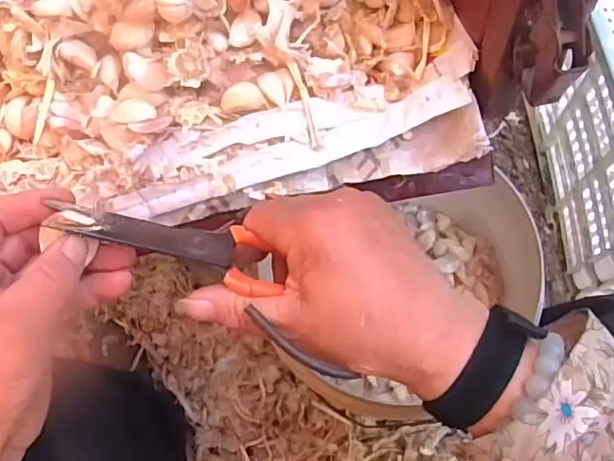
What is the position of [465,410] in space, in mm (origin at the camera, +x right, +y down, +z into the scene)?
(74, 77, 250)

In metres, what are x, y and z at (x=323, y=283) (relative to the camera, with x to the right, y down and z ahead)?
(0.007, 0.023, 0.256)

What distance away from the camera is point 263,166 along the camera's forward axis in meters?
0.36

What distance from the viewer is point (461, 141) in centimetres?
34.0

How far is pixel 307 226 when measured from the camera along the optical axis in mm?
259

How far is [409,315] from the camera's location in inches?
10.04

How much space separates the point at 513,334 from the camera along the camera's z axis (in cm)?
25.6

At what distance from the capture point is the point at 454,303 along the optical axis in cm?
27.0

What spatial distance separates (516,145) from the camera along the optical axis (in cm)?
81.2

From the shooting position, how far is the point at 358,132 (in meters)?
0.36

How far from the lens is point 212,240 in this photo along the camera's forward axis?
273 millimetres
